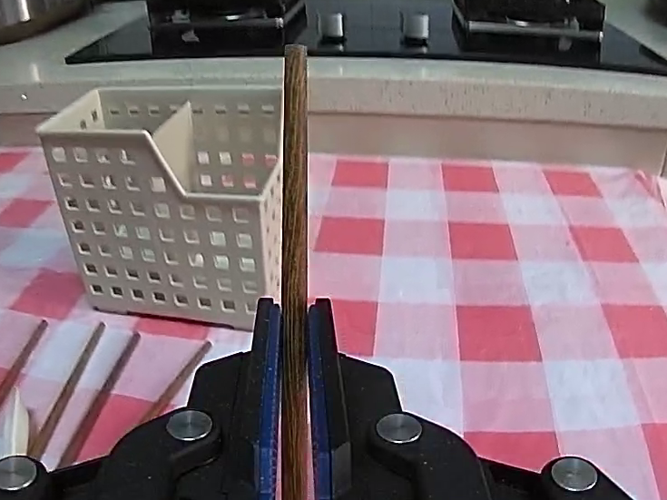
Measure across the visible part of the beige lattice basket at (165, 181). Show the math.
Physical span ≈ 15.9 cm
Edge pixels: (159, 89), (159, 315)
Span in pixels = 315 − 89 = 226 px
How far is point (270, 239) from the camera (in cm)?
34.8
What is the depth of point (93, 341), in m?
0.36
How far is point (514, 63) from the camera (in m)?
0.59
